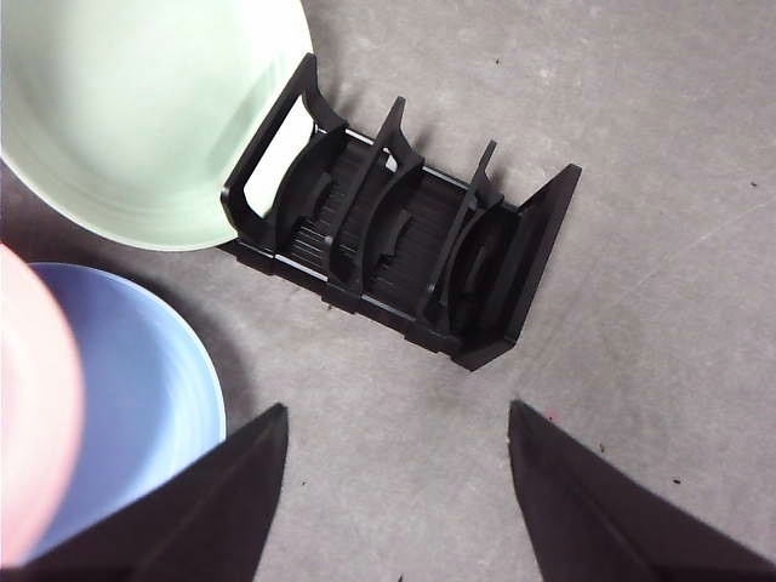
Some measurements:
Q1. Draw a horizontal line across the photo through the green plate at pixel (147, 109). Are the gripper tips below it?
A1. Yep.

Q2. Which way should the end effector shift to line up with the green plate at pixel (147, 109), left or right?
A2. Left for the green plate at pixel (147, 109).

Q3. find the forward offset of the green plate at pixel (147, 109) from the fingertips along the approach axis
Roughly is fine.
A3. 0.21 meters or so.

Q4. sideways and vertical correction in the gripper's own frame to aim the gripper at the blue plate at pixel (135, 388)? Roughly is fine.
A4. Aligning the claw with the blue plate at pixel (135, 388) in the gripper's frame takes 0.15 meters to the left and 0.09 meters down.

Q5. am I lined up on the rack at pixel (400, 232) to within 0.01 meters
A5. nope

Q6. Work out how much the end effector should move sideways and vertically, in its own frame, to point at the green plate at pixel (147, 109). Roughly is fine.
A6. Shift 0.14 meters to the left and 0.05 meters up.

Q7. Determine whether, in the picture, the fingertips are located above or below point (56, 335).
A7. The fingertips appear below point (56, 335) in the picture.

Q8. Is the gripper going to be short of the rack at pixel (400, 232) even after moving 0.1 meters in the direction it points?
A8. yep

